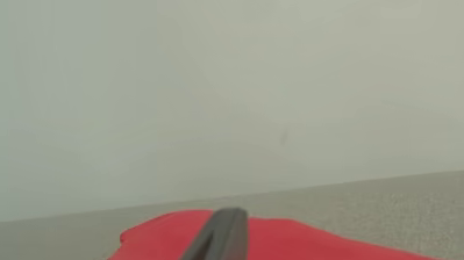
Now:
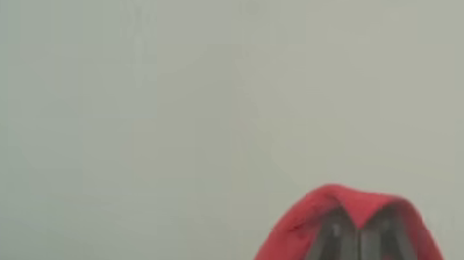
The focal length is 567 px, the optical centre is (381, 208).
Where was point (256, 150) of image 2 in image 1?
[161, 43]
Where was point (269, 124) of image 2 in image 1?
[167, 18]
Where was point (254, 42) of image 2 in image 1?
out of view
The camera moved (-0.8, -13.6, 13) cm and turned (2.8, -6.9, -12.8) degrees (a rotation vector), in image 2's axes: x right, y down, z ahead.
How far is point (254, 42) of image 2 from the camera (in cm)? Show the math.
Match in image 1: out of view, so can't triangulate
Depth by eye ≈ 47.8 cm
